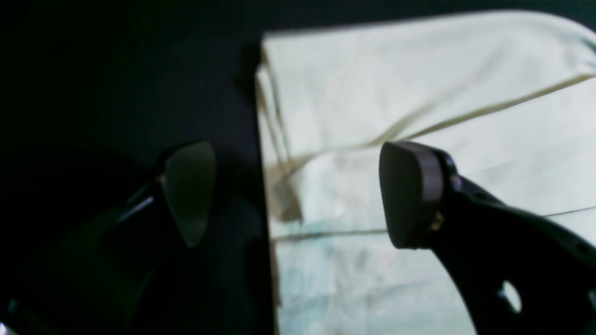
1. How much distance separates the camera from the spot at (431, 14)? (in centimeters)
Roughly 17.9 cm.
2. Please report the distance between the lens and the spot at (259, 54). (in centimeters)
16.9 cm from the camera.
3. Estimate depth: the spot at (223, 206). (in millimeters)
167 mm from the camera.
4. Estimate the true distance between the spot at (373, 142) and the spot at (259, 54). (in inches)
Around 3.8 in.
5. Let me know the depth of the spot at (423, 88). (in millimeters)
Close to 180 mm.
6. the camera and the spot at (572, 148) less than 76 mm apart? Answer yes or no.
no
